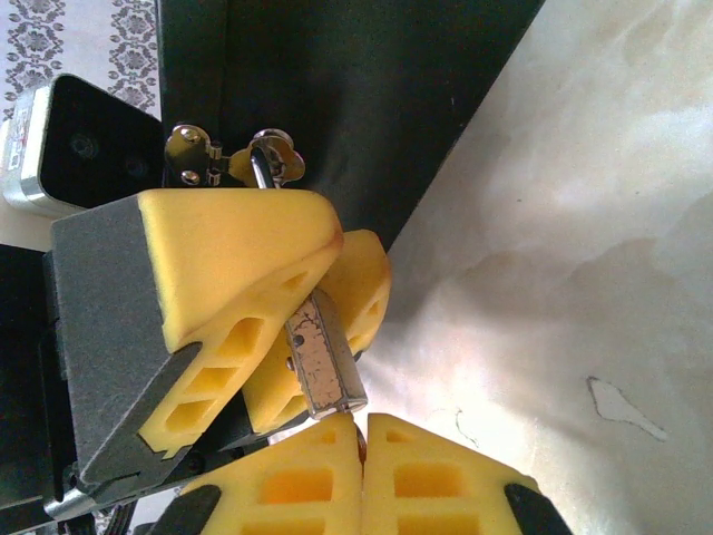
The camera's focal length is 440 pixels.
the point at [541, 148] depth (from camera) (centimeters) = 10.2
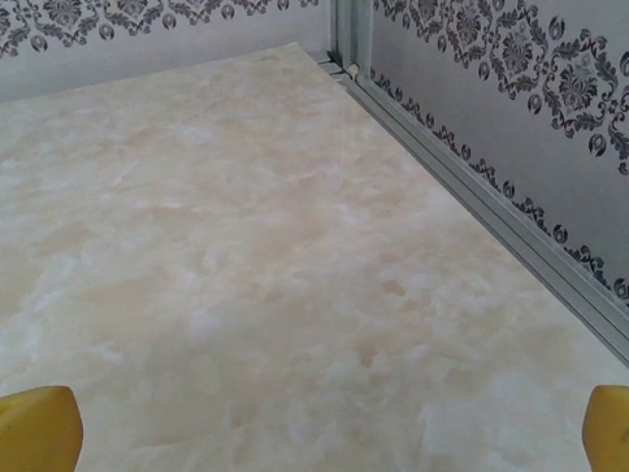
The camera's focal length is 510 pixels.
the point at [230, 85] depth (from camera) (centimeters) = 48.7
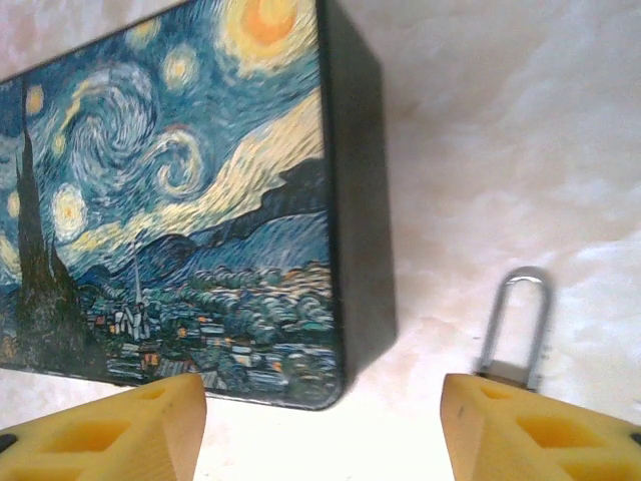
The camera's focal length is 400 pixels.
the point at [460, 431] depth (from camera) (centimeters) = 8.3
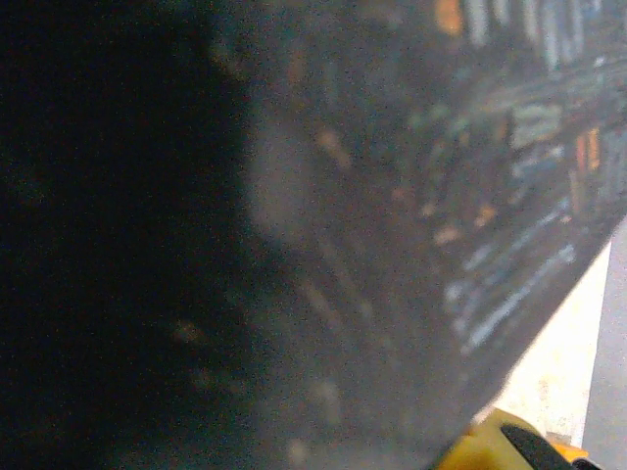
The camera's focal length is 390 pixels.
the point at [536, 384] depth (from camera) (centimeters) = 29.6
